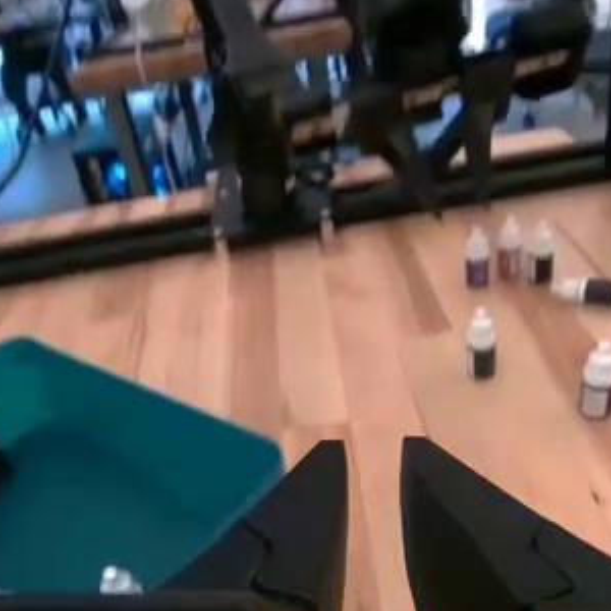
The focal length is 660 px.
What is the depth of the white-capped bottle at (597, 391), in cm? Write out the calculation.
True span: about 4.7 cm
Endpoints: (593, 419), (605, 342)
Apparent span = sqrt((605 - 593)^2 + (419 - 342)^2) = 78 px
Depth = focal length * true span / apparent span = 660 * 4.7 / 78 = 39.8 cm
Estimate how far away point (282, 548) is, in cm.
6.8
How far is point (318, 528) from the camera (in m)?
0.074
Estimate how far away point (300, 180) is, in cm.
67.2
